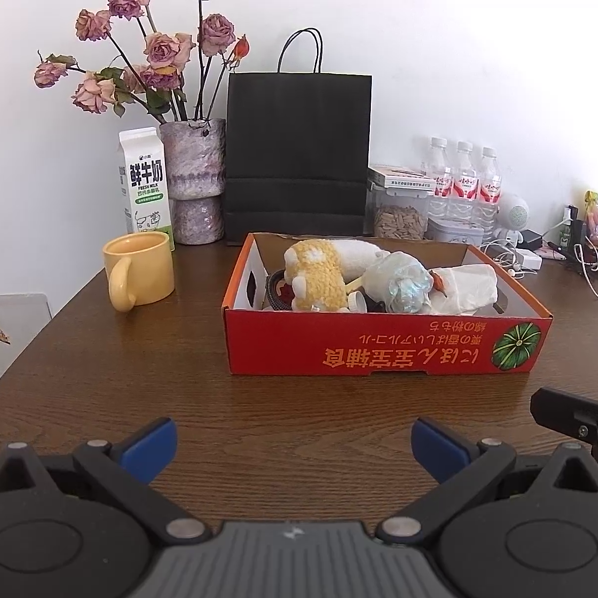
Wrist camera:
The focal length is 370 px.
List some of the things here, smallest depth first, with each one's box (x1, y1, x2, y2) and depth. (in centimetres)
- red cardboard box: [222, 233, 552, 375], 31.7 cm
- plush toy: [284, 239, 389, 312], 36.8 cm
- dried pink rose: [144, 32, 181, 74], 40.2 cm
- dried pink rose: [34, 60, 67, 88], 41.1 cm
- dried pink rose: [199, 14, 236, 56], 41.3 cm
- dried pink rose: [172, 33, 197, 74], 41.5 cm
- dried pink rose: [72, 72, 116, 113], 42.0 cm
- yellow mug: [103, 231, 174, 312], 43.4 cm
- dried pink rose: [141, 66, 181, 90], 44.0 cm
- dried pink rose: [121, 64, 147, 93], 52.6 cm
- milk carton: [119, 127, 174, 250], 54.4 cm
- stone flower vase: [160, 119, 226, 244], 57.3 cm
- black paper bag: [224, 29, 371, 242], 58.4 cm
- clear plastic container: [366, 182, 430, 239], 63.6 cm
- clear plastic bottle: [447, 141, 478, 221], 66.4 cm
- clear plastic bottle: [426, 137, 453, 218], 66.4 cm
- small white fan: [493, 193, 529, 244], 67.7 cm
- clear plastic bottle: [474, 147, 502, 242], 68.3 cm

